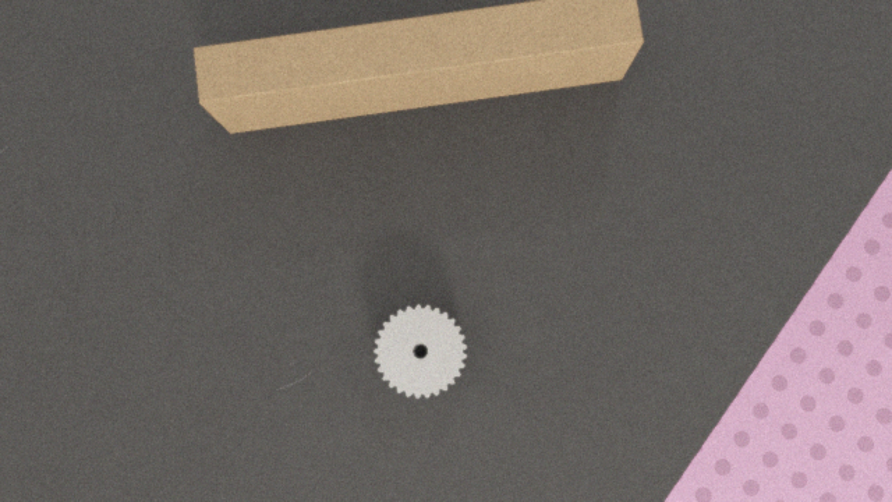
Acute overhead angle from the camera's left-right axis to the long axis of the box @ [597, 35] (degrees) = 8 deg
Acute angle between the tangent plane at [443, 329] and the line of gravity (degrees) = 90 deg
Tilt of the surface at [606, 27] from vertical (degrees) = 90 deg
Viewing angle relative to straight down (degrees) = 7 deg
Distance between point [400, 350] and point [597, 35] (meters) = 0.189 m
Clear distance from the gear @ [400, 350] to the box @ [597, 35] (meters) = 0.112 m
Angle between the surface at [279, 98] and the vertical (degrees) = 1 deg
